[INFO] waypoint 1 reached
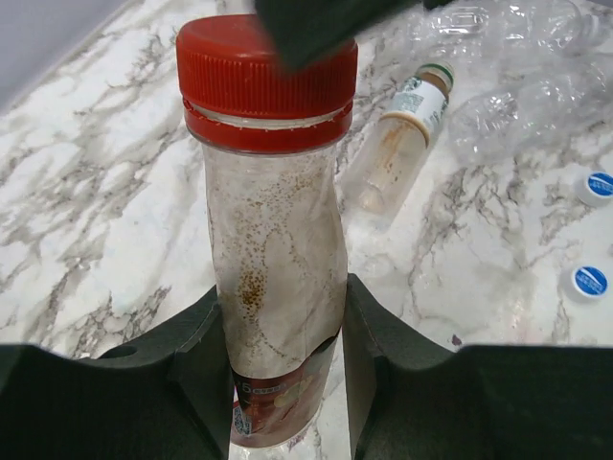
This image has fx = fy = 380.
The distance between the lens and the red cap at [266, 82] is 70 mm.
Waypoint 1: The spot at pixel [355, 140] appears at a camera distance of 398 mm.
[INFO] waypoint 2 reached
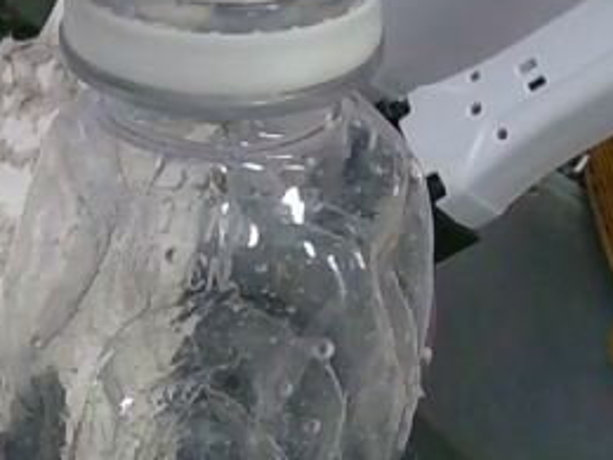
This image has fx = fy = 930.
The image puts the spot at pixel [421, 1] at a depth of 761 mm.
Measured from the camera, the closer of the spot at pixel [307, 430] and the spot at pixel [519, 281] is the spot at pixel [307, 430].
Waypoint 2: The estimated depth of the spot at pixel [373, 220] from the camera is 97 mm.
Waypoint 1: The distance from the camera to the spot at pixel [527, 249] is 336 mm.
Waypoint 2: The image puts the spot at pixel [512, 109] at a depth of 433 mm.
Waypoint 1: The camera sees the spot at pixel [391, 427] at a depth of 60 mm.
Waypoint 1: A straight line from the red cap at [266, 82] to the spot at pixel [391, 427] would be 64 mm long.
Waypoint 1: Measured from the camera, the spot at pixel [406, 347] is 79 mm away.
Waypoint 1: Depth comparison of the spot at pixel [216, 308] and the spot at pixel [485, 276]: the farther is the spot at pixel [485, 276].
